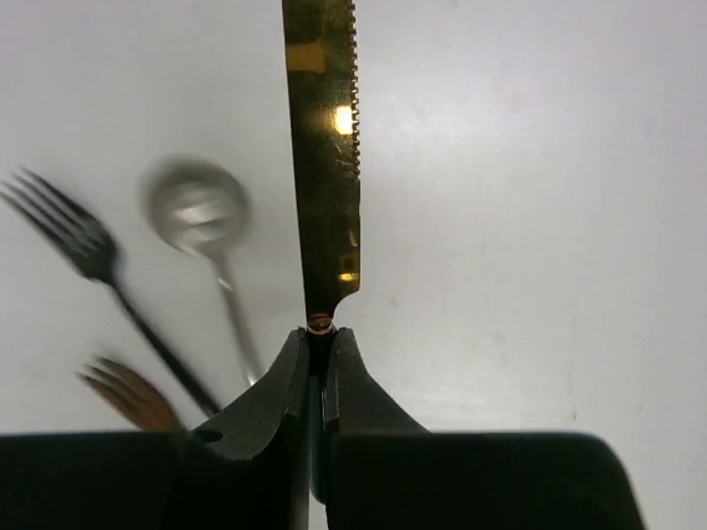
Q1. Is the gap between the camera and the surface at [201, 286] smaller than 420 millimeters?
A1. Yes

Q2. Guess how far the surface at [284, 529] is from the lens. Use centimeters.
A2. ~6.0 centimeters

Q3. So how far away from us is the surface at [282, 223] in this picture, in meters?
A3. ~0.253 meters

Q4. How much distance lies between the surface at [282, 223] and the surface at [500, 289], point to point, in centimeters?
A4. ~12.0 centimeters

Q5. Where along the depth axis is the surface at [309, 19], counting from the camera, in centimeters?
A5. ~9.6 centimeters

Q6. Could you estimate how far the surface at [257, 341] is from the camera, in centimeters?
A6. ~26.4 centimeters

